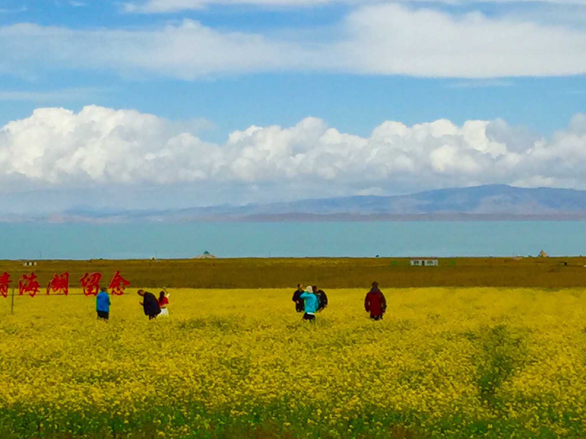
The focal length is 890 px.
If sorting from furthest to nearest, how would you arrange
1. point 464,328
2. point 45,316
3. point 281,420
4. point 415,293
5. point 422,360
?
point 415,293
point 45,316
point 464,328
point 422,360
point 281,420

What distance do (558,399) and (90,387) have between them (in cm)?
1037

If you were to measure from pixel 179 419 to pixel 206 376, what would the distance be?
3.88 meters

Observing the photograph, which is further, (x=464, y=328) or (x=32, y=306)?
(x=32, y=306)

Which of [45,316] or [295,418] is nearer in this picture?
[295,418]

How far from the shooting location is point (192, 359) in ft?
79.3

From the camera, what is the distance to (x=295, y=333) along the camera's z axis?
3216 centimetres

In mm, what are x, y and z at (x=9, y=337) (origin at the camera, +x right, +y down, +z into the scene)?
(-9989, 4174, 31105)

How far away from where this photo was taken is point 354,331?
107 feet

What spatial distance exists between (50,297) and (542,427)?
147 ft

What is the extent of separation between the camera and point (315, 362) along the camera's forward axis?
24.4 meters

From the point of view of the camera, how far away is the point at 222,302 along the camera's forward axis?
51.4 m

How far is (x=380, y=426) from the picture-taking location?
17321 millimetres

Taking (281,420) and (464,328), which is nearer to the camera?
(281,420)

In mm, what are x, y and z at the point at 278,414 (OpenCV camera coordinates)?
(-304, 3988, 18125)

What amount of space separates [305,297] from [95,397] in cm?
1799

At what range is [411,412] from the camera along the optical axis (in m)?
18.2

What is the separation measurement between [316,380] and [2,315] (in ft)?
81.4

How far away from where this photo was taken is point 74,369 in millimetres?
22807

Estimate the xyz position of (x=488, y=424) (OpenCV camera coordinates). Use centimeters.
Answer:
(385, 404, 1758)

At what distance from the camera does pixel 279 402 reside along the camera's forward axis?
18846 millimetres

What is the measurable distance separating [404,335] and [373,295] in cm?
629

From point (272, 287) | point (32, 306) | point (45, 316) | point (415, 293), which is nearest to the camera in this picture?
point (45, 316)
